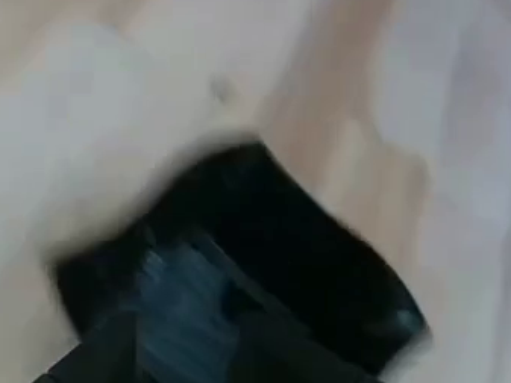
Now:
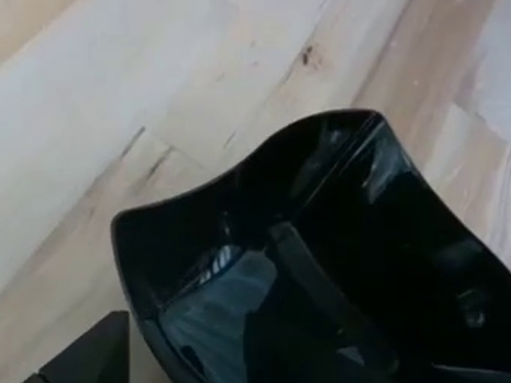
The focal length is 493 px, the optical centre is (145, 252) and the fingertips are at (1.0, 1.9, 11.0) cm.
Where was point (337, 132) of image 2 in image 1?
[232, 163]
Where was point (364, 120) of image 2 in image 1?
[253, 153]
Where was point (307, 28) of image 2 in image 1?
[221, 57]
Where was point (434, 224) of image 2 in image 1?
[320, 227]
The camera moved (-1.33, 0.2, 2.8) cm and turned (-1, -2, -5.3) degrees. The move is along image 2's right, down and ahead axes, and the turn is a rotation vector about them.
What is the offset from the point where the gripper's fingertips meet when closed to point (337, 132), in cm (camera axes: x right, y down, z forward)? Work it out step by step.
Same point in image 1: (232, 163)
Lens distortion: small
Corrected for the turn = (232, 163) rotated by (1, 2, 5.3) degrees = (259, 163)
Parallax in x = 259 − 337 = -78 px
Pixels from centre = 259 − 145 = 114 px
Depth = (focal length × move right − pixels from centre × move ahead) / parallax = (493 × (-1.33) − 114 × 2.8) / (-78) = (-655.69 − 319.2) / (-78) = -974.89 / (-78) = 12.5 cm
Right of the camera = (x − centre x) × depth / focal length = (337 − 145) × 12.5 / 493 = 4.9 cm
Down from the camera = (y − centre y) × depth / focal length = (132 − 252) × 12.5 / 493 = -3.0 cm
From the fingertips = (right, down, depth) − fingertips = (4.9, -3.0, 12.5) − (1.0, 1.9, 11.0) = (3.9, -4.9, 1.5) cm
Between the fingers? no
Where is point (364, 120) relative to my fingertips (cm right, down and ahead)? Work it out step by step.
Same point in image 1: (253, 153)
Lens distortion: small
Corrected for the turn = (253, 153) rotated by (1, 2, 5.3) degrees = (281, 154)
Parallax in x = 281 − 364 = -83 px
Pixels from centre = 281 − 145 = 136 px
Depth = (focal length × move right − pixels from centre × move ahead) / parallax = (493 × (-1.33) − 136 × 2.8) / (-83) = (-655.69 − 380.8) / (-83) = -1036.49 / (-83) = 12.5 cm
Right of the camera = (x − centre x) × depth / focal length = (364 − 145) × 12.5 / 493 = 5.6 cm
Down from the camera = (y − centre y) × depth / focal length = (120 − 252) × 12.5 / 493 = -3.3 cm
From the fingertips = (right, down, depth) − fingertips = (5.6, -3.3, 12.5) − (1.0, 1.9, 11.0) = (4.6, -5.2, 1.5) cm
Between the fingers? no
